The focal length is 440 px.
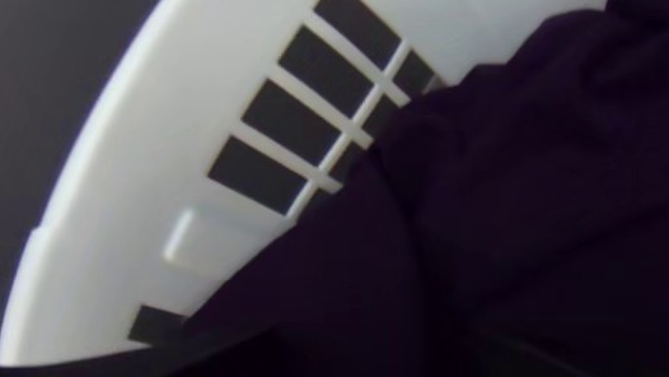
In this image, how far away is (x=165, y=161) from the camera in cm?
13.0

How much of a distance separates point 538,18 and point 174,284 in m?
0.17

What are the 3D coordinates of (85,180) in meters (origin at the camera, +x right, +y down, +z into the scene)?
(-0.076, -0.004, 0.119)

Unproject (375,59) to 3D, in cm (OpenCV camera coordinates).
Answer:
(1.4, -4.7, 15.4)

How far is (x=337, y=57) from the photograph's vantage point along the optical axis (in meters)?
0.15

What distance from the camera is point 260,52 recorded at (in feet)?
0.44

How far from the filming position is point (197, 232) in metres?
0.14

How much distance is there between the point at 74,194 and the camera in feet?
0.39

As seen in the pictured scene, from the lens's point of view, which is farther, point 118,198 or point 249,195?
point 249,195

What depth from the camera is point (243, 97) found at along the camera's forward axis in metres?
0.14

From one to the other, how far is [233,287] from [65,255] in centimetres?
5.9

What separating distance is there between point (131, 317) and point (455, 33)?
0.16m

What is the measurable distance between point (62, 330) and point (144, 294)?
3.3 centimetres

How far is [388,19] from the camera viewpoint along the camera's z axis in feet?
0.50

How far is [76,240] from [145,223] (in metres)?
0.02

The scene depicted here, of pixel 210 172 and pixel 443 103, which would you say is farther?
pixel 443 103

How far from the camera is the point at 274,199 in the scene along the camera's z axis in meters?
0.15

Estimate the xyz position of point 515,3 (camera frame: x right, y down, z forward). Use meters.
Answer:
(0.072, -0.078, 0.159)

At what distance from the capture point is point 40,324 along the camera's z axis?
0.12 meters

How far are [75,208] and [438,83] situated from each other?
0.14 meters

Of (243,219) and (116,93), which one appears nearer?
(116,93)
